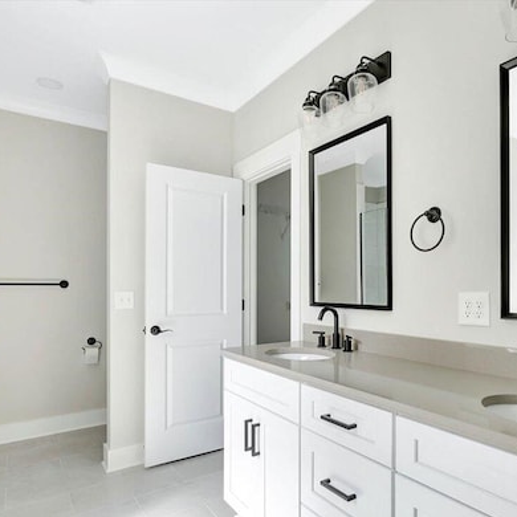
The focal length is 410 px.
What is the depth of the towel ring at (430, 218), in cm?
163.2
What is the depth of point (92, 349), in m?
3.327
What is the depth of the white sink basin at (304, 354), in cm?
213.1
